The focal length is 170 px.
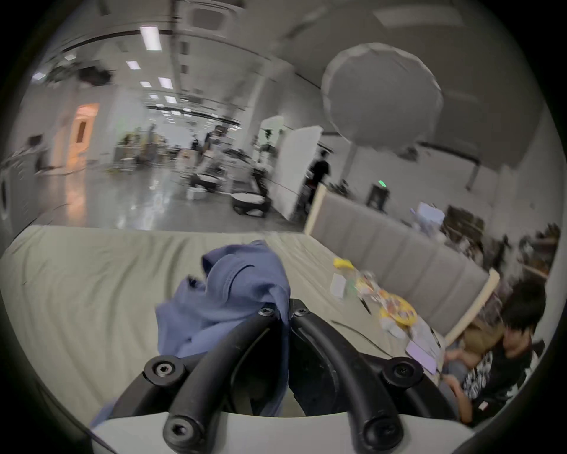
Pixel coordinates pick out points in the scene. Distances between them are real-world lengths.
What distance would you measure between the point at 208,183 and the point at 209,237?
9.928 ft

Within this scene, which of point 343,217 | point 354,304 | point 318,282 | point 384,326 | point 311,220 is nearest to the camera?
point 384,326

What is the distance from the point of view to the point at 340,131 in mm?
1042

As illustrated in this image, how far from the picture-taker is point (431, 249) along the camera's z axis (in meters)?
0.552

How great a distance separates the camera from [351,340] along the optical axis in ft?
1.405

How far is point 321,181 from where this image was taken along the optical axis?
4091mm

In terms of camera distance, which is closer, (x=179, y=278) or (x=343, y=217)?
(x=179, y=278)

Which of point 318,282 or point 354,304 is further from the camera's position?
point 318,282

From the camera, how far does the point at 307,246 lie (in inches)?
40.79

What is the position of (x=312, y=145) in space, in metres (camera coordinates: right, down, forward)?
(0.464, -1.336, 2.503)

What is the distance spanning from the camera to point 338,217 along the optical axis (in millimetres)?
988

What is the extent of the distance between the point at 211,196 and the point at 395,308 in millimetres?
3604

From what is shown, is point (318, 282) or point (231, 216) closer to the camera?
point (318, 282)

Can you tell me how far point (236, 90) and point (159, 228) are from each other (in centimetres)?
680.3

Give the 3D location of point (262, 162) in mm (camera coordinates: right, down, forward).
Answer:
(-324, -1024, 2497)

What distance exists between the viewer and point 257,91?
4542mm

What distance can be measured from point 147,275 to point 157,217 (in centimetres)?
191.7

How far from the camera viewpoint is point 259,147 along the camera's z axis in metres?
2.509

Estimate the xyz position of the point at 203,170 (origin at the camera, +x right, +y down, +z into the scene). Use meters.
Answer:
(-1.792, -1.279, 3.362)

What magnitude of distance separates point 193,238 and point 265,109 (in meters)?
5.951

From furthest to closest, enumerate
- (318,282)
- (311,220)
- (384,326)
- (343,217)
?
1. (311,220)
2. (343,217)
3. (318,282)
4. (384,326)

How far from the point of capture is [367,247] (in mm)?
821

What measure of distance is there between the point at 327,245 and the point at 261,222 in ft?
5.922
